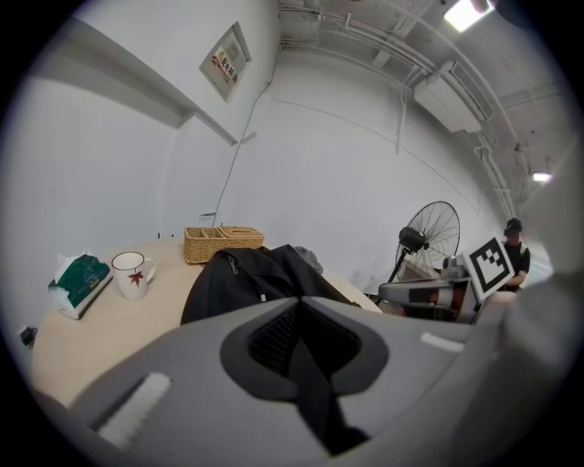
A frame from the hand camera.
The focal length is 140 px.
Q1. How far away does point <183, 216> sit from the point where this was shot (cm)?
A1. About 94.7 centimeters.

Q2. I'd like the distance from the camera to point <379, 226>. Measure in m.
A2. About 1.617 meters.

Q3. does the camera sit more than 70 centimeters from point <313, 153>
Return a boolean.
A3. True

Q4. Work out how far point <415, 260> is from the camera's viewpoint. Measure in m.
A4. About 1.488 meters.

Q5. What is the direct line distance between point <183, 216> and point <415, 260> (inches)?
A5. About 104.9 inches.

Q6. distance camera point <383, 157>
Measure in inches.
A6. About 55.6 inches.

